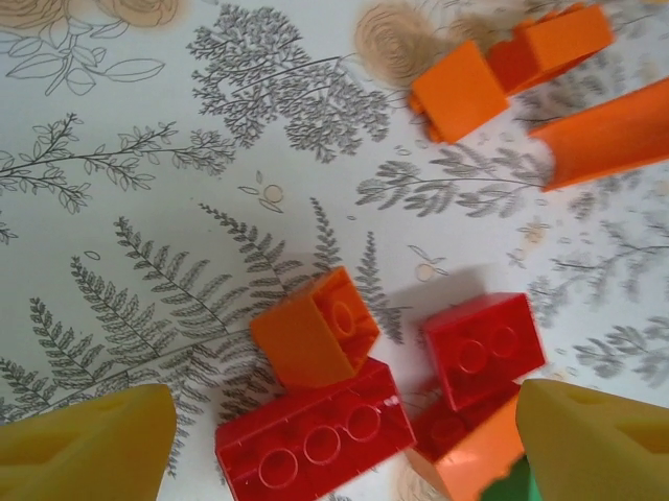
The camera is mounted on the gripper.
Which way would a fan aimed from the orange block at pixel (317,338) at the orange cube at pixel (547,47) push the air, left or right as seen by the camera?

Right.

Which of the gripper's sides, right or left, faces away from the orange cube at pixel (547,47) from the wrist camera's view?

Left.

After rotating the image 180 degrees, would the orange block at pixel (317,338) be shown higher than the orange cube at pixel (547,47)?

Yes.

